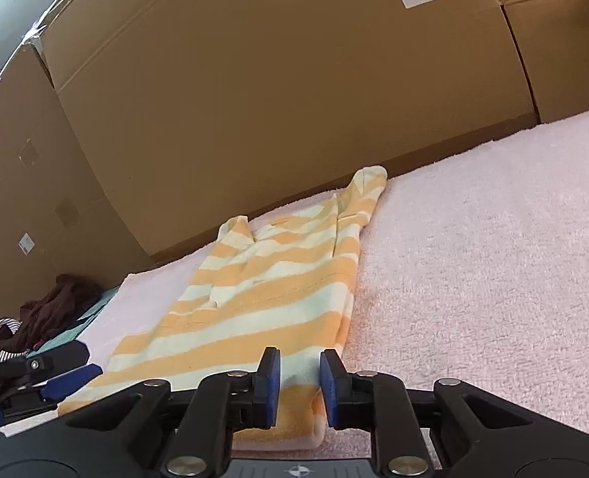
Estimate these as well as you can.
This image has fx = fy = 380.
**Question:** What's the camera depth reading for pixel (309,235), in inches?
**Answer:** 13.7

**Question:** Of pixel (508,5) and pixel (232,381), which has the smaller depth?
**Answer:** pixel (232,381)

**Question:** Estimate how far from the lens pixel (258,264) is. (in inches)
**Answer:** 12.6

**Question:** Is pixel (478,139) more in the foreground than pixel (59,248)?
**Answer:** Yes

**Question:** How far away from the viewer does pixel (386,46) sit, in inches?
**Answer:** 15.7

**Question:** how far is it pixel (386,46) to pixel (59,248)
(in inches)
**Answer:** 31.2

